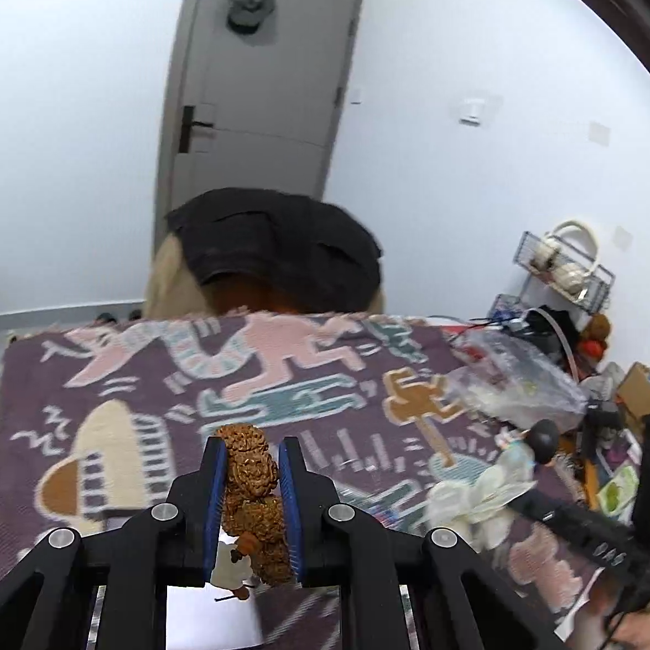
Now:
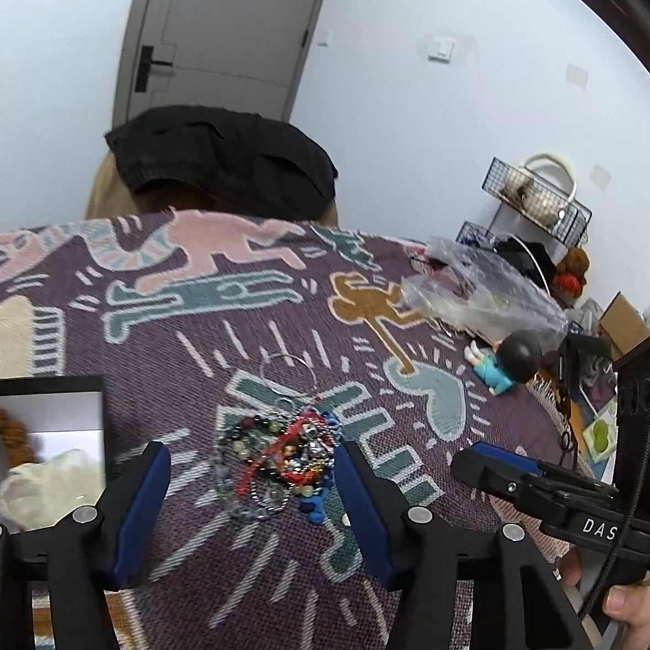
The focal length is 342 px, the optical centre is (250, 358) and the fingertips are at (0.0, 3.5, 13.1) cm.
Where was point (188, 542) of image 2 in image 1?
[293, 613]
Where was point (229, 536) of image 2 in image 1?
[320, 608]
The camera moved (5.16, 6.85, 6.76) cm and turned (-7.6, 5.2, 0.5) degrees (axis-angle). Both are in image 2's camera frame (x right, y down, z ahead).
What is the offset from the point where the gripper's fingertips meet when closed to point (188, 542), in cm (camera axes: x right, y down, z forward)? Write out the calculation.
Match in image 1: (293, 613)
Lens distortion: too large to triangulate
Depth by eye ≈ 18.2 cm
Right of the camera ≈ -3.7 cm
Down from the camera ≈ 11.1 cm
Offset = (right, down, depth) - fingertips = (-3.7, 11.1, 18.2) - (0.0, 3.5, 13.1) = (-3.7, 7.6, 5.1) cm
Would the fingertips close on that exact spot? no
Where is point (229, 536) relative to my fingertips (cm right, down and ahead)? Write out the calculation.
Match in image 1: (320, 608)
Lens distortion: too large to triangulate
Depth by eye ≈ 19.0 cm
Right of the camera ≈ -1.3 cm
Down from the camera ≈ 11.0 cm
Offset = (right, down, depth) - fingertips = (-1.3, 11.0, 19.0) - (0.0, 3.5, 13.1) = (-1.3, 7.5, 5.9) cm
Would the fingertips close on that exact spot? no
